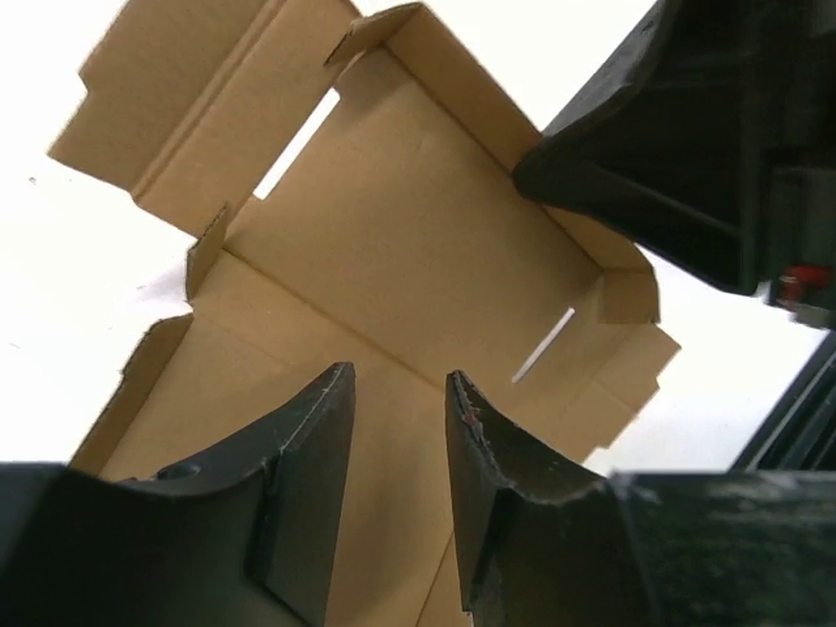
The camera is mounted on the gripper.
Operator: What's the along-axis gap between the gripper tips and the cardboard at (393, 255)? No need to be exact.
Robot: 5 cm
